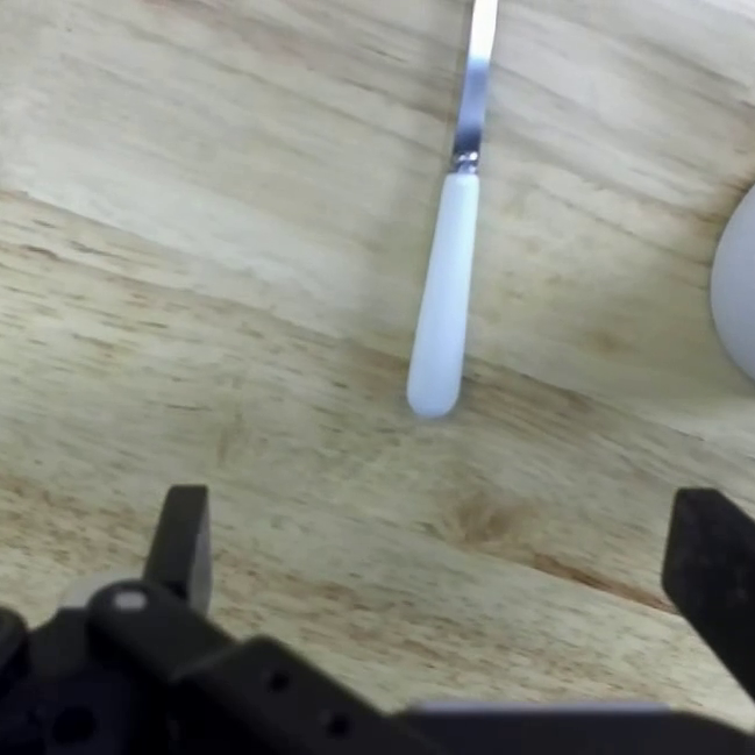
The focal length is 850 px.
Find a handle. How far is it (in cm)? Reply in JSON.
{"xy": [436, 364], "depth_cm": 21.6}
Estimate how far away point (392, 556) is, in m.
0.241
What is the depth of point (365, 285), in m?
0.216
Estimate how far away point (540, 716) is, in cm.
9.6
